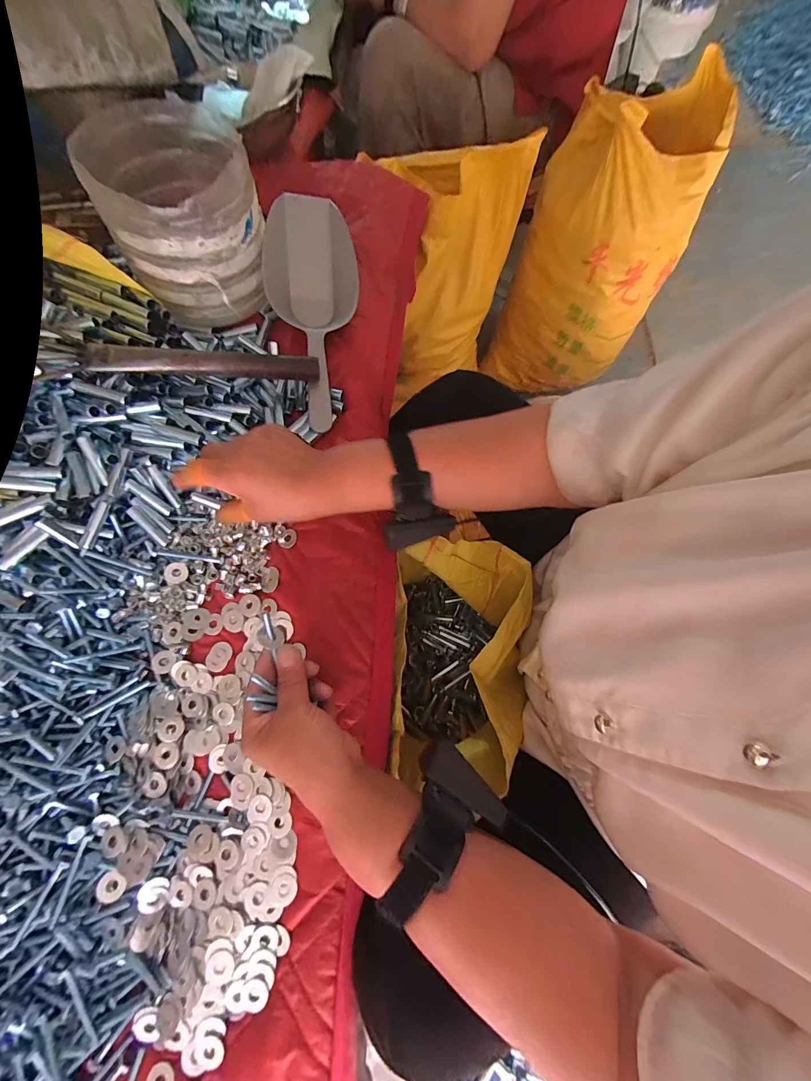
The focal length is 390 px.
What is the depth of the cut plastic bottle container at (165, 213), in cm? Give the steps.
Edges: (128, 100), (252, 317)
True span: about 27.4 cm
Apparent span = sqrt((252 - 128)^2 + (317 - 100)^2) = 250 px
Depth = focal length * true span / apparent span = 390 * 27.4 / 250 = 42.7 cm
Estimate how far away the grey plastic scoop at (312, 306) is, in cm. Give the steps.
Edges: (314, 196), (314, 433)
True span: about 28.0 cm
Apparent span = 433 - 196 = 237 px
Depth = focal length * true span / apparent span = 390 * 28.0 / 237 = 46.1 cm
